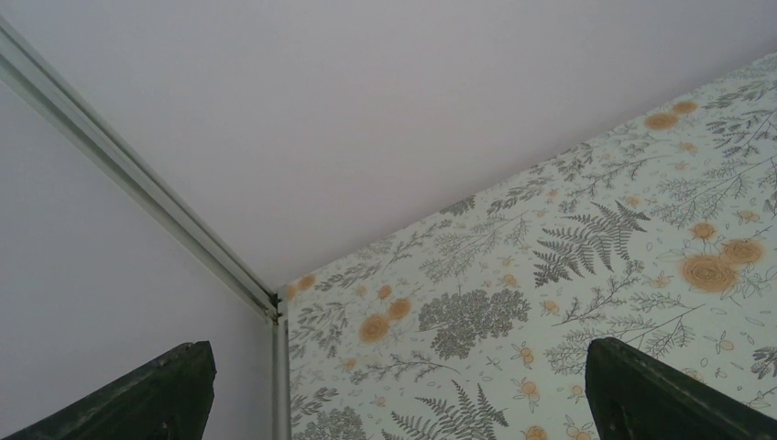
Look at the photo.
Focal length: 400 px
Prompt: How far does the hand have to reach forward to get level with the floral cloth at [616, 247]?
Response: 32.5 centimeters ahead.

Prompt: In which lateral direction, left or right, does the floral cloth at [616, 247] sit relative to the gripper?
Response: My answer: right.

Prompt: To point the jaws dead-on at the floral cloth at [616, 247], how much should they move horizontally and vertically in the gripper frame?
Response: Go 25.1 centimeters right and 14.7 centimeters down.

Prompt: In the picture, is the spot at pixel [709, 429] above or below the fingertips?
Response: In the picture, the spot at pixel [709, 429] is below the fingertips.

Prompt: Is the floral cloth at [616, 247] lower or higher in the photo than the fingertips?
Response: In the photo, the floral cloth at [616, 247] appears higher than the fingertips.

